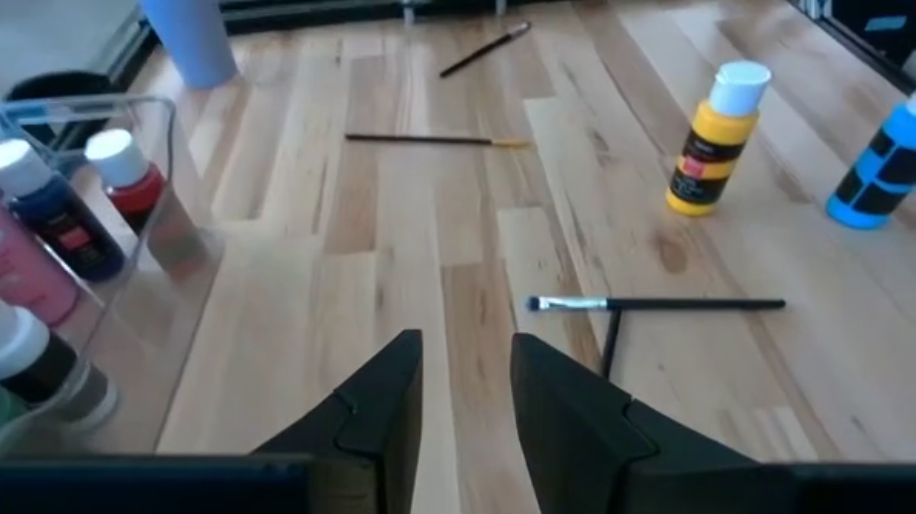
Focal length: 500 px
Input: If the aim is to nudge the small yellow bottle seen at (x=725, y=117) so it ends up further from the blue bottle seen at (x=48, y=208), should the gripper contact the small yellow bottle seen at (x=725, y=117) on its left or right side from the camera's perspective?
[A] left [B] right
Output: [A]
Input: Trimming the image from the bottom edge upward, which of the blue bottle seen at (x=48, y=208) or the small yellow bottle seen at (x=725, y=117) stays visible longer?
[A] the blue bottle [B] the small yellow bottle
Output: [B]
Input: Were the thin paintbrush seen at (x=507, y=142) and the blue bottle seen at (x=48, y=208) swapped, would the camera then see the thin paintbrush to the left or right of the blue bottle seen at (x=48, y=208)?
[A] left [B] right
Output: [A]
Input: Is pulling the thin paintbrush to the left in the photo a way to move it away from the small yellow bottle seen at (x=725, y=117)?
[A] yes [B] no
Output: [A]
